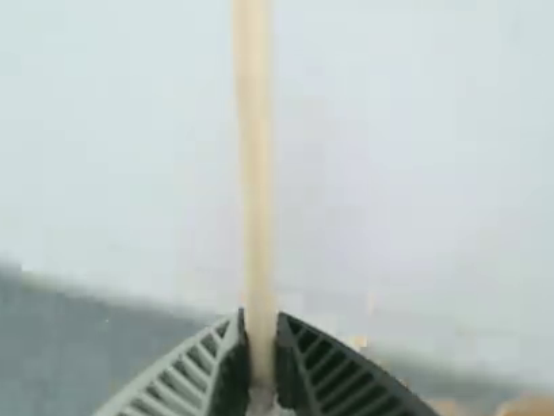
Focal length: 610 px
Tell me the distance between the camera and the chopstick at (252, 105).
Close to 355 millimeters.

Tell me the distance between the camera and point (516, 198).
Close to 403 millimeters.

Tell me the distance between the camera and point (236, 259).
Close to 444 millimeters.

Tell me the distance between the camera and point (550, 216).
Close to 414 millimeters.

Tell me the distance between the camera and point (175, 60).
Close to 340 millimeters.

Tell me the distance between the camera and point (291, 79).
Close to 347 millimeters.

